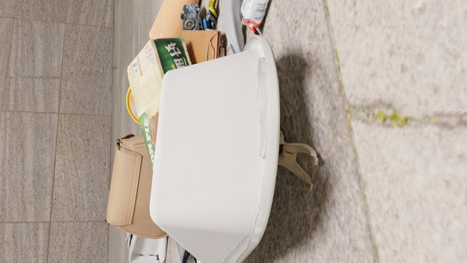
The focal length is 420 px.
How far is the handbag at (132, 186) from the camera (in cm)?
80.9
